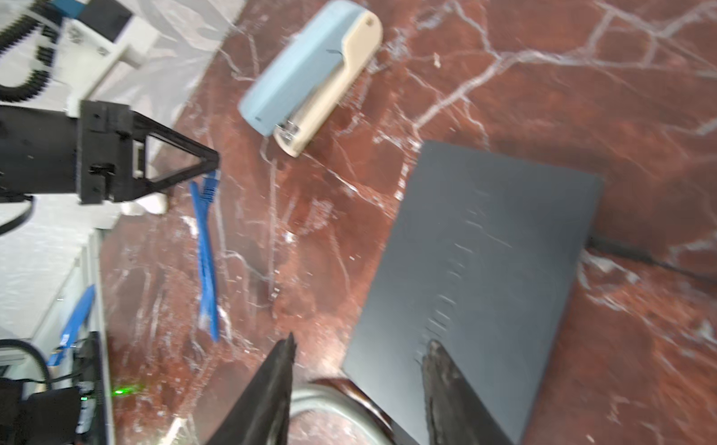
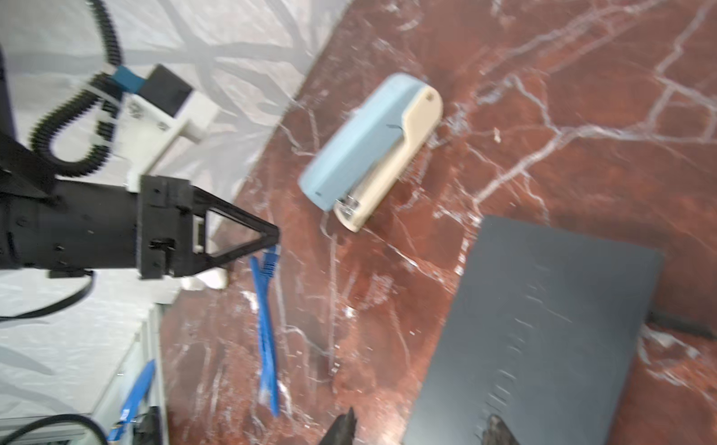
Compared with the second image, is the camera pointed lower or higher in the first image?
lower
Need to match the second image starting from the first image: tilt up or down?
up
